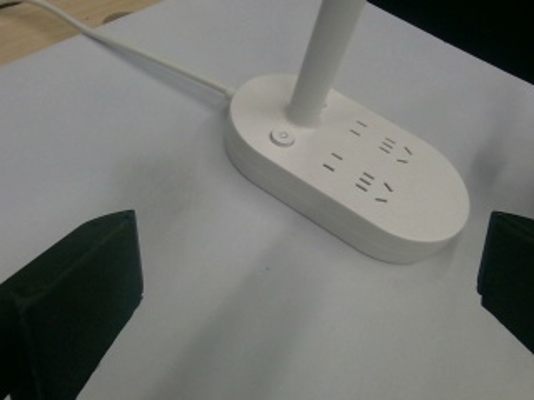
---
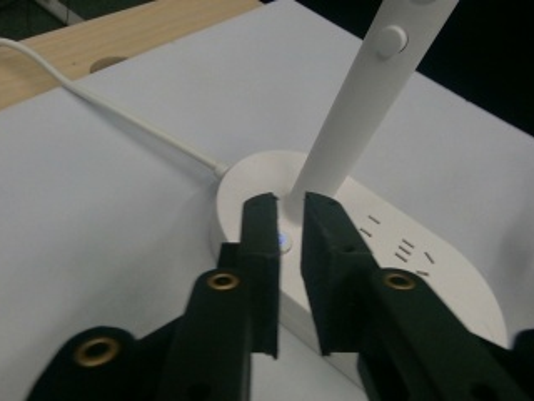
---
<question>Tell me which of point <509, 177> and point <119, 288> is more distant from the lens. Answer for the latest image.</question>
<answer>Point <509, 177>.</answer>
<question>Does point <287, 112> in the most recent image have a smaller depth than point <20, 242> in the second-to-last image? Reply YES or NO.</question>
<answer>NO.</answer>
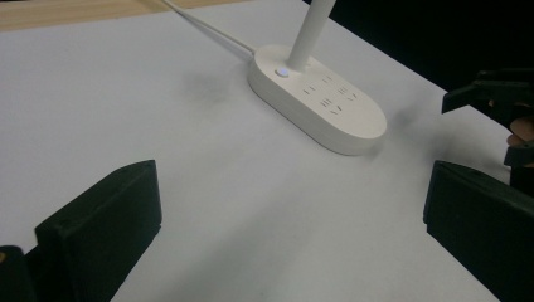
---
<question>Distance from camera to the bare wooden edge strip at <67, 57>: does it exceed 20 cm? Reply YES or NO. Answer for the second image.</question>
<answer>YES.</answer>
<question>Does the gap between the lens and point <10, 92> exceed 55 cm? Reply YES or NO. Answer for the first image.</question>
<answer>NO.</answer>
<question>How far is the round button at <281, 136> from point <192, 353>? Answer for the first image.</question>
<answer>Approximately 14.0 cm.</answer>
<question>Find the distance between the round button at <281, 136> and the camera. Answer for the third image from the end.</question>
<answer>Approximately 23.7 cm.</answer>
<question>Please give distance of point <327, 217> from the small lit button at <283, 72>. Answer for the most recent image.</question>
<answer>Approximately 16.7 cm.</answer>
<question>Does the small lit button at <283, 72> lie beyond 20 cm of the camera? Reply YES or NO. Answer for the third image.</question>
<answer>YES.</answer>
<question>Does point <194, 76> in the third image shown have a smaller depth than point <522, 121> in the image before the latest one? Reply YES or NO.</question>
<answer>YES.</answer>
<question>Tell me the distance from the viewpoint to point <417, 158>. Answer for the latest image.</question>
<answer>Approximately 33.9 cm.</answer>
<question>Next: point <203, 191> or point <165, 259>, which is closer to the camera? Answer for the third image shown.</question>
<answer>Point <165, 259>.</answer>
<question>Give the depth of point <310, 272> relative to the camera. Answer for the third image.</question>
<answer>Approximately 20.4 cm.</answer>
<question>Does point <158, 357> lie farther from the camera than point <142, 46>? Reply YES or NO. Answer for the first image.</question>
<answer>NO.</answer>
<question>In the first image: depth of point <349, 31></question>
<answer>Approximately 19.4 cm.</answer>
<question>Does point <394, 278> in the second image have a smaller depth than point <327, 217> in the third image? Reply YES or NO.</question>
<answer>YES.</answer>
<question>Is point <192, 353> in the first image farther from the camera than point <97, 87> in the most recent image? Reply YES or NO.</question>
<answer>NO.</answer>
